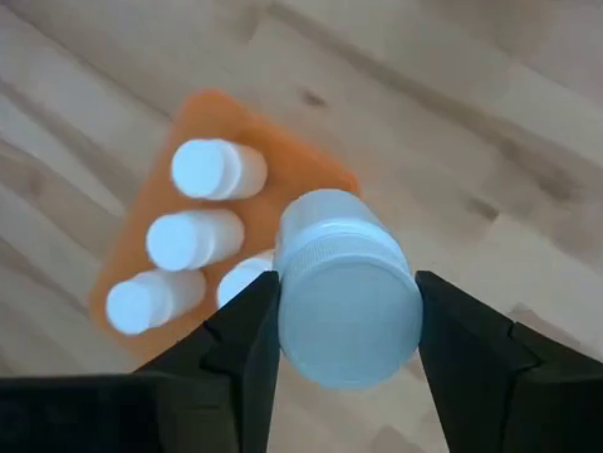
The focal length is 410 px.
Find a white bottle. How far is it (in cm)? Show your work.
Location: (158, 295)
Edges: (108, 319), (201, 275)
Span in pixels = sqrt((201 - 108)^2 + (319 - 275)^2) = 103 px
Actual span: about 7.2 cm
Depth = focal length * actual span / span in pixels = 410 * 7.2 / 103 = 28.7 cm
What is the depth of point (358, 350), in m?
0.097
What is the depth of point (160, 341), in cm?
34.7
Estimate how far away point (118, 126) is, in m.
0.343
